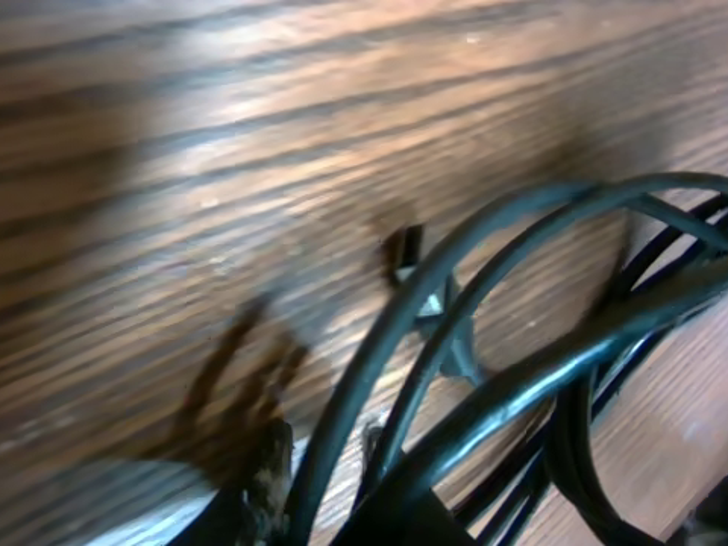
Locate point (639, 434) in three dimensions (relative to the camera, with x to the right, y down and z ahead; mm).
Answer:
(118, 70, 219)

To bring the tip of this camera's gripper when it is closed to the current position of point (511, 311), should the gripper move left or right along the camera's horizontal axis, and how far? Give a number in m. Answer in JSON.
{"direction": "right", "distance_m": 0.044}

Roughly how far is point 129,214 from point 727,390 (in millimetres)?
320

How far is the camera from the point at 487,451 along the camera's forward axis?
145 mm

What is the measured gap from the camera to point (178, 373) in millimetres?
76

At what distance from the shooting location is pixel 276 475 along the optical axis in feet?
0.271

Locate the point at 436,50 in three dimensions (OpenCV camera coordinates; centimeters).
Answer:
(1.2, -3.8, 8.4)

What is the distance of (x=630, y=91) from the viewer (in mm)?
123

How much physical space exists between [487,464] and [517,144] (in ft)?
0.309

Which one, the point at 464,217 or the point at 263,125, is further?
the point at 464,217

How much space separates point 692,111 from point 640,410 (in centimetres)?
12.3

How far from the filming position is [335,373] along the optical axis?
9.7cm

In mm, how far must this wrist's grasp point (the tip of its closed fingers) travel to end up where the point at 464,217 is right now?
54

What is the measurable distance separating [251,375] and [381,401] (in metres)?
0.035

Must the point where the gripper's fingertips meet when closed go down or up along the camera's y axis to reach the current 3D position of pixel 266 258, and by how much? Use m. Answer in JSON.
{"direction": "up", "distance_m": 0.036}

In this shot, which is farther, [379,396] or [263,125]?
[379,396]

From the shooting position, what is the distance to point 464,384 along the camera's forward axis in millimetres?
125

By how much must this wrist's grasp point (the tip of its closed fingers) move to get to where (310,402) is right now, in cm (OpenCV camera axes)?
(-0.4, -0.9, 0.1)

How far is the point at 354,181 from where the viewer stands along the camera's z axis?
0.084 metres

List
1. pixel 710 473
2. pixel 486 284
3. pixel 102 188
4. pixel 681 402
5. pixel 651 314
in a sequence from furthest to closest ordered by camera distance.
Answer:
pixel 710 473, pixel 681 402, pixel 486 284, pixel 651 314, pixel 102 188

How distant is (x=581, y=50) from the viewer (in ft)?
0.350

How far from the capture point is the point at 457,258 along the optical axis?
9.9cm

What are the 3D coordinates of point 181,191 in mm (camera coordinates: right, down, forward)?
(-25, -11, 67)

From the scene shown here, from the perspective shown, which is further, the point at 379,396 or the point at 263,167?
the point at 379,396

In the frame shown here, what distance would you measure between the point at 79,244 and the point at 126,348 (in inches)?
0.67

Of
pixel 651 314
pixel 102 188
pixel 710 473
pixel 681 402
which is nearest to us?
pixel 102 188

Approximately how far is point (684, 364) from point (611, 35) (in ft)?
0.547
